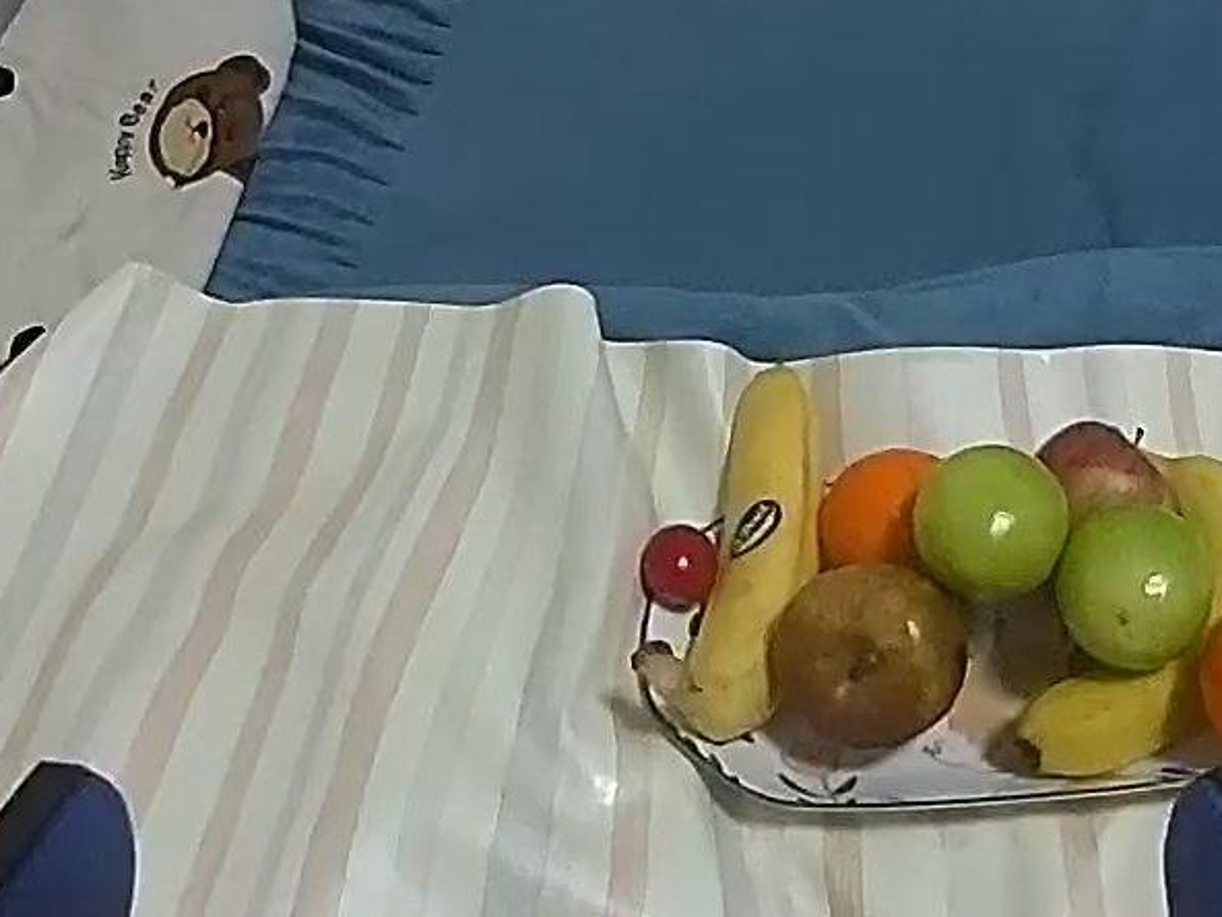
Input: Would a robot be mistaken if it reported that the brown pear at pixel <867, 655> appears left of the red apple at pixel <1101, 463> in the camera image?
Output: no
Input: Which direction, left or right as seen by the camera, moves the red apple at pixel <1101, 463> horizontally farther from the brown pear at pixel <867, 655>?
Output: right
